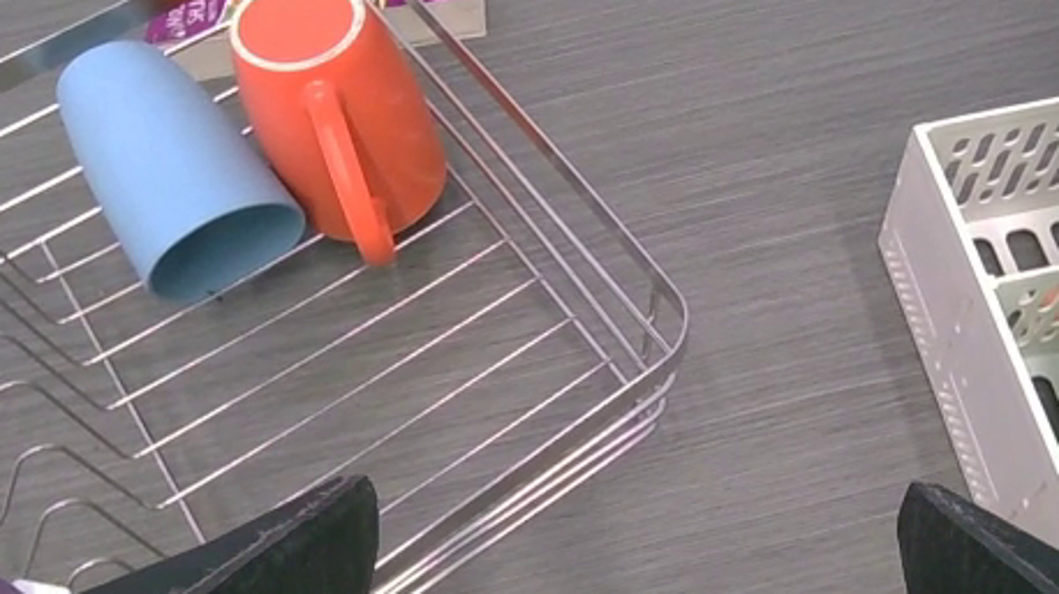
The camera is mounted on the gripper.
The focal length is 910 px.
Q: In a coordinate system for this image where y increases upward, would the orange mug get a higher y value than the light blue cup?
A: yes
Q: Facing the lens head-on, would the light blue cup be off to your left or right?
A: right
